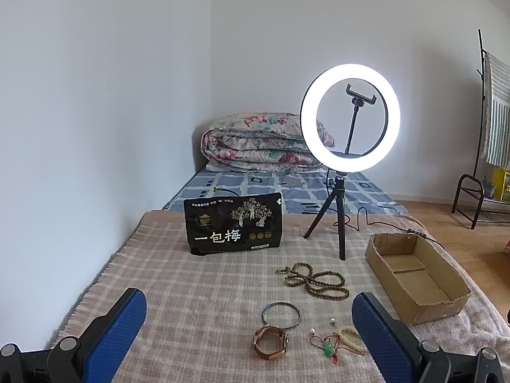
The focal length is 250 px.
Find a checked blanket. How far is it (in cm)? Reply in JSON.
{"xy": [186, 289], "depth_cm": 48.9}
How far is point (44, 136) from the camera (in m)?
0.325
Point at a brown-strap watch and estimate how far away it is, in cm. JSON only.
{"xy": [270, 342], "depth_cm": 37.6}
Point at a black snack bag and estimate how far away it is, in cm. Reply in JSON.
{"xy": [234, 227], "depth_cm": 60.5}
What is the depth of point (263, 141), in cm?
132.3
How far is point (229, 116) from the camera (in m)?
1.329
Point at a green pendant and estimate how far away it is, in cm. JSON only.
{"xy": [327, 348], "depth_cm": 35.4}
